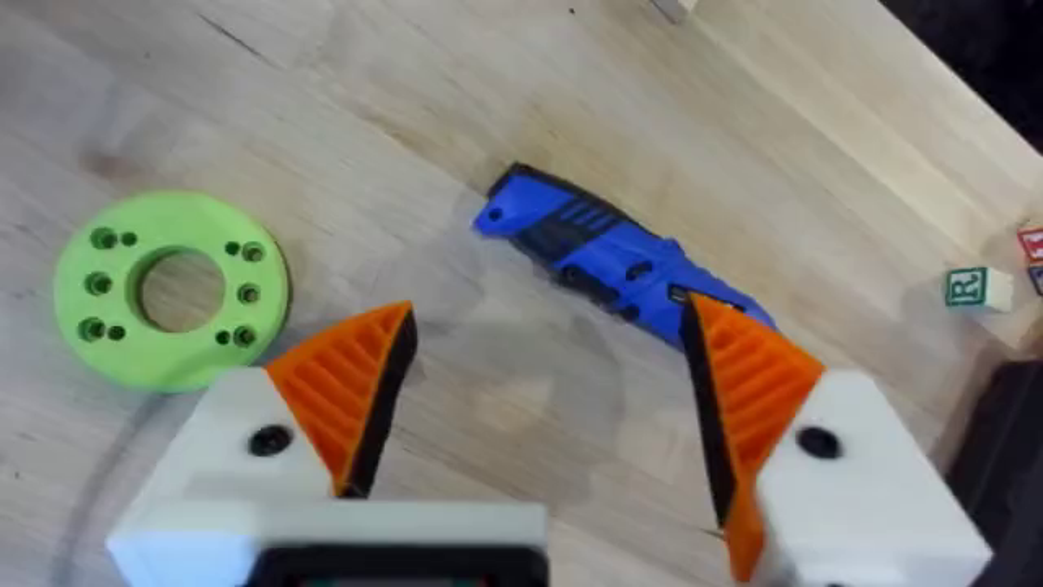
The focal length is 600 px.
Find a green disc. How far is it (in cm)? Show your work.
Pixel: (165, 222)
Edge pixels: (171, 191), (171, 392)
Size in pixels = 392 - 191 = 201 px
Real size: about 8.7 cm
Distance from the camera = focal length * real size / size in pixels = 600 * 8.7 / 201 = 26.0 cm
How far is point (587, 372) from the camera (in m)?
0.349
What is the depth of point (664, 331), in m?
0.333
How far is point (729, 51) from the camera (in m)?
0.410
